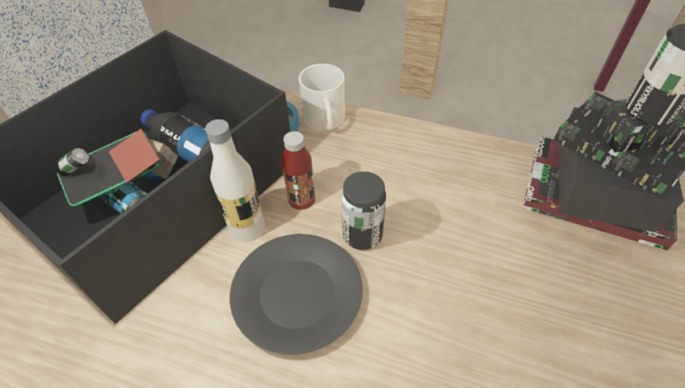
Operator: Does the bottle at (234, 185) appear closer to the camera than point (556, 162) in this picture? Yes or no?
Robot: yes
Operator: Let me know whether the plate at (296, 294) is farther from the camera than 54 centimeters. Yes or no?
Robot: yes
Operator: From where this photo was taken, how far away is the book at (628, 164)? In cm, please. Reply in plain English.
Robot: The camera is 69.3 centimeters from the book at (628, 164).
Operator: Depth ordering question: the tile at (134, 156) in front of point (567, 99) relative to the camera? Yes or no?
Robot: yes
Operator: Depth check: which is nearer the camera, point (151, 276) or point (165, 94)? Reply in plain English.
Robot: Going with point (151, 276).
